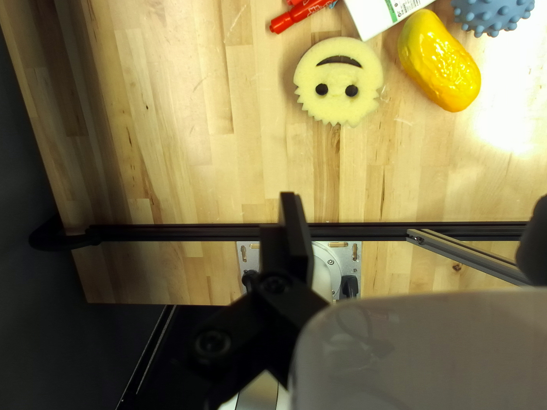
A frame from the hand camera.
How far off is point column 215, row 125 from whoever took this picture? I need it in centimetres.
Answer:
54.7 centimetres
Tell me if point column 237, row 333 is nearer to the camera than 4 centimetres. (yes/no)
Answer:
no
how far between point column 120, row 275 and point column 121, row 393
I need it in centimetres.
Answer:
34.8 centimetres
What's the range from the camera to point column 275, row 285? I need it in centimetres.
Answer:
10.3 centimetres
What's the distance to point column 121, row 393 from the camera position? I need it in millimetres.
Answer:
851 millimetres
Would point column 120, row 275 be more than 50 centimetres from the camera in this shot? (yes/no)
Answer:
yes
